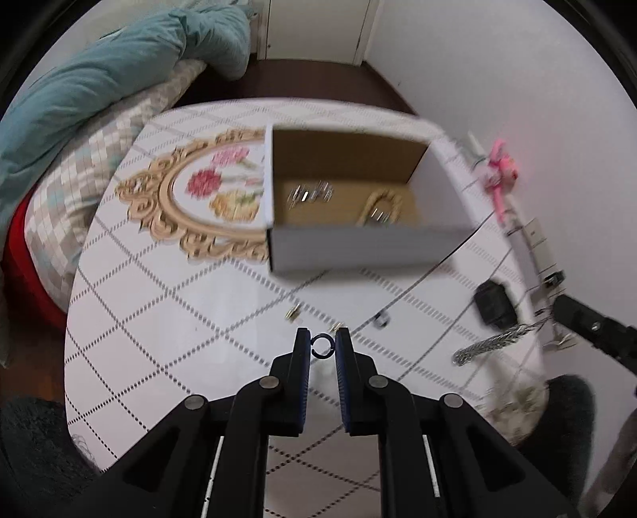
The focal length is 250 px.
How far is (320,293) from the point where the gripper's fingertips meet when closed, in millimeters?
78

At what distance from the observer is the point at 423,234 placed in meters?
0.175

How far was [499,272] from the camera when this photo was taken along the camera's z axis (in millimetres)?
252

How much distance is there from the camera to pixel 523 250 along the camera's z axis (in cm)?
63.3

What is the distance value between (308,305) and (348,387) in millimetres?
123

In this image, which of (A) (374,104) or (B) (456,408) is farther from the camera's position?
(A) (374,104)

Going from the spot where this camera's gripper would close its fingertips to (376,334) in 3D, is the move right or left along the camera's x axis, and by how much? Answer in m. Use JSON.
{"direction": "right", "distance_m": 0.047}

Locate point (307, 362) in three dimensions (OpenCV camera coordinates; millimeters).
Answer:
(-6, 40, 101)

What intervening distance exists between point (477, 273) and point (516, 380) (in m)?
0.142

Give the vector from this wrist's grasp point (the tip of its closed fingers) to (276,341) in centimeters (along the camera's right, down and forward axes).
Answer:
(-3.4, 2.1, 5.3)

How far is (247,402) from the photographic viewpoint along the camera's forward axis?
0.227ft

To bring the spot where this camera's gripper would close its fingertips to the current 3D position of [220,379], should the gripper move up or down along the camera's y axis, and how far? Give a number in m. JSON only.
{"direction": "down", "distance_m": 0.049}

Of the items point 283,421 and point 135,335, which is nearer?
point 283,421

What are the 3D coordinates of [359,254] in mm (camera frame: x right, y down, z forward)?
(31, -13, 194)

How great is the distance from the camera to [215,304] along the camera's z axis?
0.188m

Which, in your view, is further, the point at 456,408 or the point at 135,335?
the point at 135,335

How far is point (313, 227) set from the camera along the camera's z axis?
15.1 centimetres

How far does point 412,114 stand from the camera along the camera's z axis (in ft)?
3.817

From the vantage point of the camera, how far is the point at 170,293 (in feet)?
0.603

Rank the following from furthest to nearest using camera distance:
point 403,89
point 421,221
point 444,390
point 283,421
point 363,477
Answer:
point 403,89 > point 421,221 > point 444,390 > point 363,477 > point 283,421

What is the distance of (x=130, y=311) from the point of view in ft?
0.555

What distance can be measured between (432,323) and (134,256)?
299mm

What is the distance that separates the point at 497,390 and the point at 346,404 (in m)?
0.226

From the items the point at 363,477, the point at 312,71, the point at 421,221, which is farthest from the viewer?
the point at 312,71

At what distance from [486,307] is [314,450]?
0.210 metres

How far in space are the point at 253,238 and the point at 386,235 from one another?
0.395 ft

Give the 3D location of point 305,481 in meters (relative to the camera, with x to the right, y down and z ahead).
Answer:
(-0.012, 0.163, 0.137)
